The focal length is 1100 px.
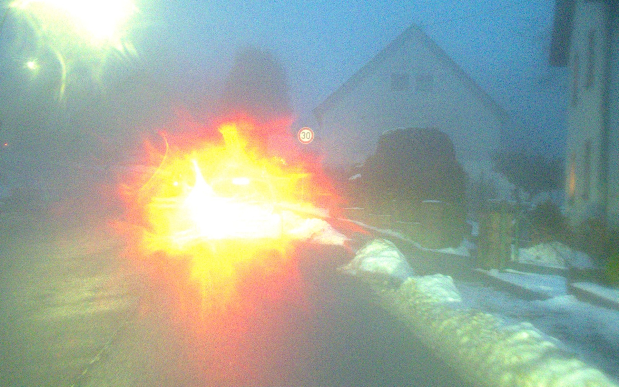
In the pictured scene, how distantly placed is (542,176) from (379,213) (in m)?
17.8

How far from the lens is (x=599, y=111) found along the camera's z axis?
26857 millimetres

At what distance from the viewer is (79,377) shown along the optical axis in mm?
8298

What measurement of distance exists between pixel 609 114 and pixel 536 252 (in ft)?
27.1

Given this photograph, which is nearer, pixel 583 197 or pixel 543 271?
pixel 543 271

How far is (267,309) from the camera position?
41.1ft

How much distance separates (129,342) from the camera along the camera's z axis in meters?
9.88

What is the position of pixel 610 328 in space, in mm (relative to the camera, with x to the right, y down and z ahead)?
(3052, 1392, 11121)

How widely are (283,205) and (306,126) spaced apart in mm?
19578

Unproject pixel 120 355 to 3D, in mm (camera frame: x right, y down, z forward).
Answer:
(-1564, 1378, 9253)

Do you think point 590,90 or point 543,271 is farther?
point 590,90

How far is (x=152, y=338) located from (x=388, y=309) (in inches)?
137

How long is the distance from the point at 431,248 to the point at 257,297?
31.3 feet

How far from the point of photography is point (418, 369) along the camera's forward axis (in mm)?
8919

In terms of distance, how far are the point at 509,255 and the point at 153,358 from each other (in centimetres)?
945

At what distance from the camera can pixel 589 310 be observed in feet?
41.7

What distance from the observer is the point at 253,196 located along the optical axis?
1994cm

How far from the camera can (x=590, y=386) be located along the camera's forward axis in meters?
6.47

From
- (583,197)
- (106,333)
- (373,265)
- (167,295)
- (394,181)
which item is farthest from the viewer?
(583,197)

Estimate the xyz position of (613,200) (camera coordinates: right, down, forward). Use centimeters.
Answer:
(676, 23, 2442)

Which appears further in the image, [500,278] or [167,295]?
[500,278]

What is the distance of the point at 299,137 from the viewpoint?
39.6m

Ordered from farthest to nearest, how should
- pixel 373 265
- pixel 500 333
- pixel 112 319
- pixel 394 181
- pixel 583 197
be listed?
pixel 583 197, pixel 394 181, pixel 373 265, pixel 112 319, pixel 500 333
